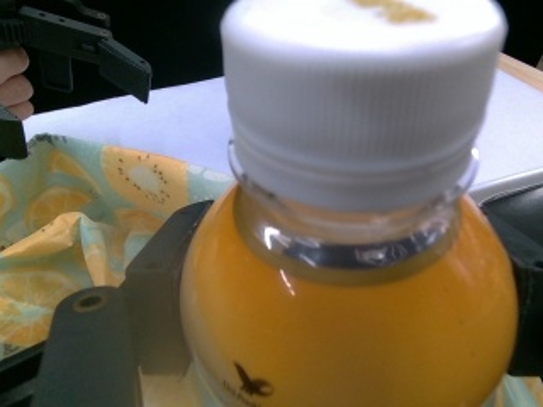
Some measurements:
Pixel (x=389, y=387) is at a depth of 5.6 centimetres.
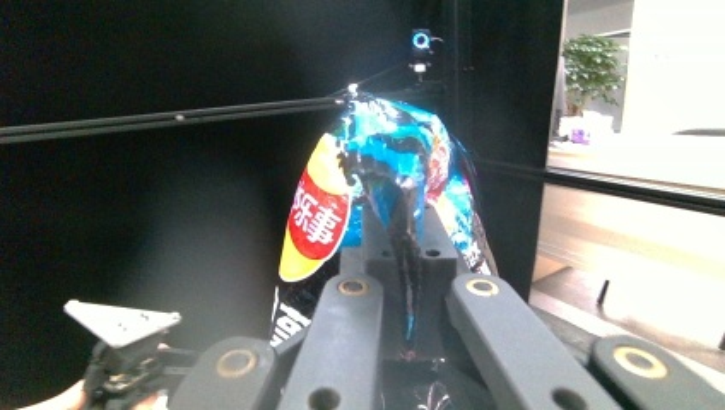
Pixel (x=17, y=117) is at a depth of 98.4 centimetres.
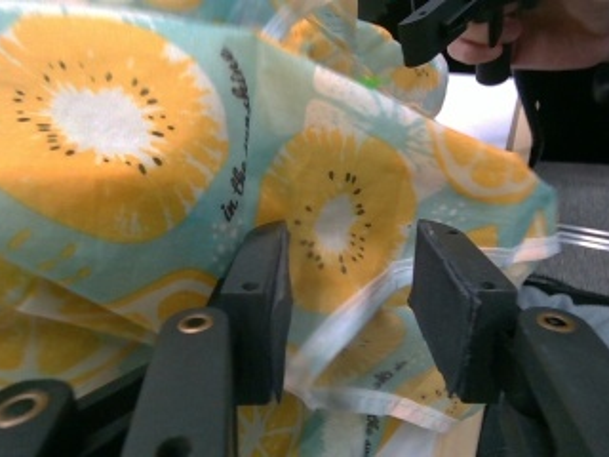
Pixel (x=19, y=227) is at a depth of 6.9 centimetres.
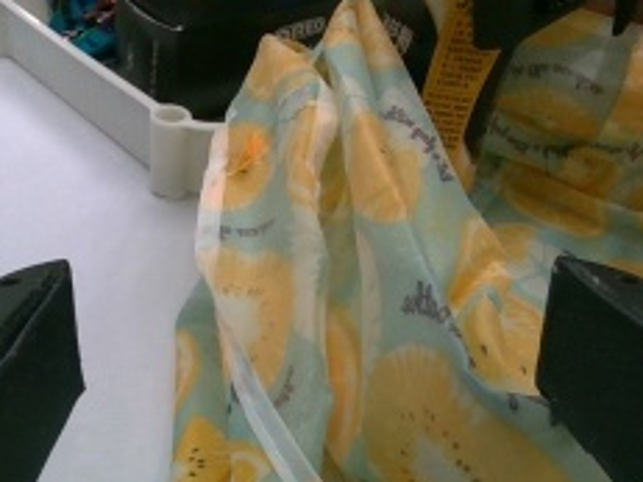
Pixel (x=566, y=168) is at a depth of 25.8 centimetres.
